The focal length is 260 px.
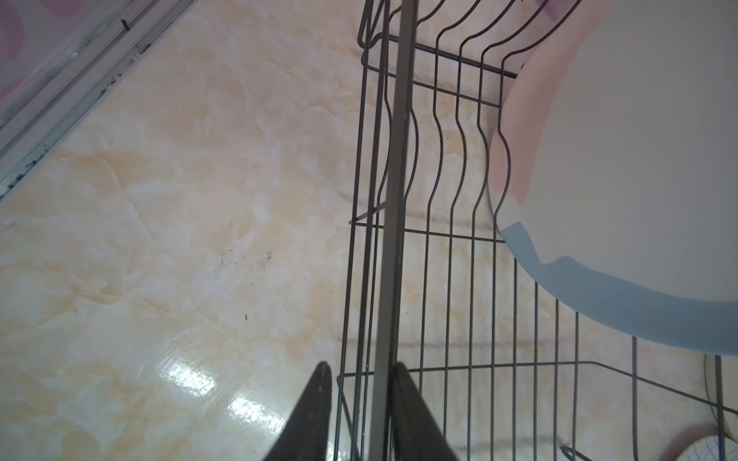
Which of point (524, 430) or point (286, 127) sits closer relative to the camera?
point (286, 127)

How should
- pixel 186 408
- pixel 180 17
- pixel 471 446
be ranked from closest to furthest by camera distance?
pixel 186 408, pixel 180 17, pixel 471 446

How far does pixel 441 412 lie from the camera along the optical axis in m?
0.255

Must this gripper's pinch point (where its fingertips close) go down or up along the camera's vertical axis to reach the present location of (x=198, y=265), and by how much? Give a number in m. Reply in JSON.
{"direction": "up", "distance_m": 0.024}

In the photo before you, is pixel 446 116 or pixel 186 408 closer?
pixel 186 408

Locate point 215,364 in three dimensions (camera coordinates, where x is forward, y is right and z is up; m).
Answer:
(0.210, -0.117, -0.102)

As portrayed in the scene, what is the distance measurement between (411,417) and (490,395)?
0.261m

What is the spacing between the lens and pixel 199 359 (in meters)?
0.207

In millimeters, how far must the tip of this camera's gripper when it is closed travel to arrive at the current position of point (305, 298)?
145

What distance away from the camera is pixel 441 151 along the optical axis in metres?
0.270

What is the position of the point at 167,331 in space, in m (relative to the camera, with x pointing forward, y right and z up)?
(0.203, -0.151, -0.074)

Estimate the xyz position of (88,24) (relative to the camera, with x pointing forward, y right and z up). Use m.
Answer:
(0.237, -0.249, 0.178)

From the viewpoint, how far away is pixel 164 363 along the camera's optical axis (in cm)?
20.1

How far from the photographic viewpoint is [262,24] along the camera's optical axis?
237 mm

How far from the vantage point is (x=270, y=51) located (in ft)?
0.778

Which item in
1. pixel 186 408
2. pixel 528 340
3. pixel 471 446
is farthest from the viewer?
pixel 528 340

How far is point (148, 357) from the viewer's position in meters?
0.199

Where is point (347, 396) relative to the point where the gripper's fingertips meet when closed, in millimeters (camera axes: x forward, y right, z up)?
(142, -10, -91)

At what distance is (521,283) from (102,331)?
38.2 cm

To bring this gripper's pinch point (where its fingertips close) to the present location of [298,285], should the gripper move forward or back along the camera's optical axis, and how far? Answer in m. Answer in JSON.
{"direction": "forward", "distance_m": 0.136}

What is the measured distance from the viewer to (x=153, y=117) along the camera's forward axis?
0.210m

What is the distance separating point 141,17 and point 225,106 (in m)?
0.119

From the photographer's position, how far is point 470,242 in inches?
10.65

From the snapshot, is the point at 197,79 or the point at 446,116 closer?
the point at 197,79

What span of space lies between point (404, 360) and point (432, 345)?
0.102 ft

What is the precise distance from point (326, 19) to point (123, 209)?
24.0 centimetres

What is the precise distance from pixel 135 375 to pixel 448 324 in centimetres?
26.8
